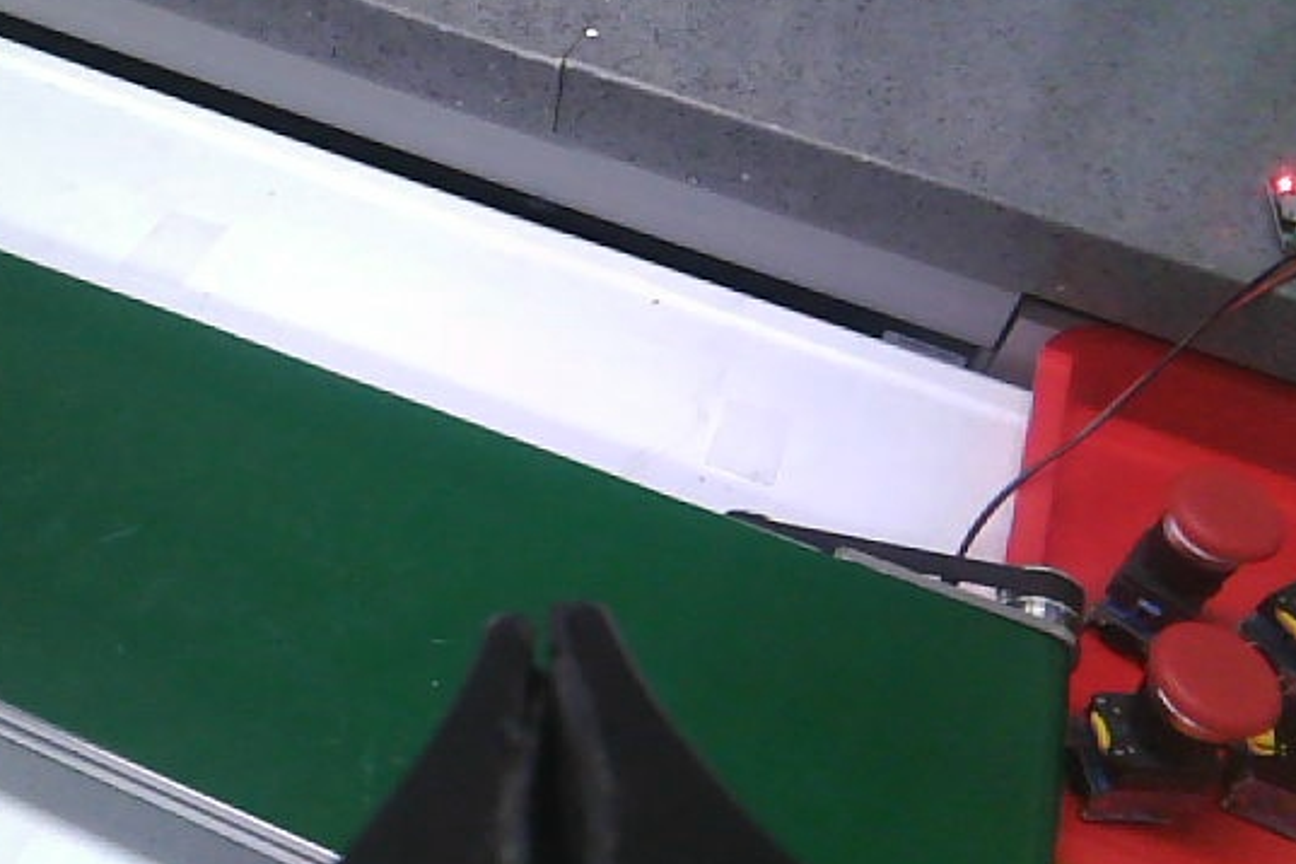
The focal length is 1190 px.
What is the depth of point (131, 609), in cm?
34.8
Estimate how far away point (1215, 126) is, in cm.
53.0
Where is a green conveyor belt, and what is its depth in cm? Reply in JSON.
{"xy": [213, 553], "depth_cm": 36.3}
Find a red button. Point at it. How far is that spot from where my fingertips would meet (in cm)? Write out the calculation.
Where the fingertips would meet: at (565, 706), depth ~ 11.7 cm
Red button: at (1215, 686), depth ~ 35.4 cm
Forward = object depth - fingertip depth = 35.4 - 11.7 = 23.7 cm
Right of the fingertips ~ 19.8 cm
Down from the fingertips ~ 5.9 cm
Straight-line distance = sqrt(forward**2 + right**2 + down**2) = sqrt(23.7**2 + 19.8**2 + 5.9**2) = 31.4 cm
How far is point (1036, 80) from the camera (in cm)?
53.9
